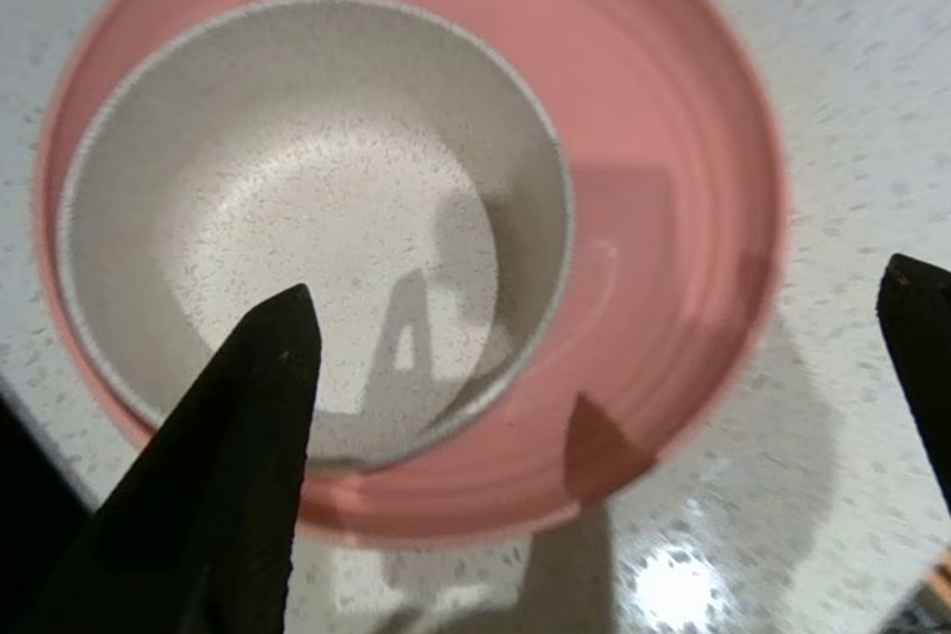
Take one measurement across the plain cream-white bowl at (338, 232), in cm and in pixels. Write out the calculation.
Real size ≈ 12.6 cm
Edges: (77, 162), (557, 291)
Size in the image = √((557 − 77)² + (291 − 162)²) = 497 px
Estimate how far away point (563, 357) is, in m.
0.245
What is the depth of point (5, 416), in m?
0.230
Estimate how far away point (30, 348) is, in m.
0.238
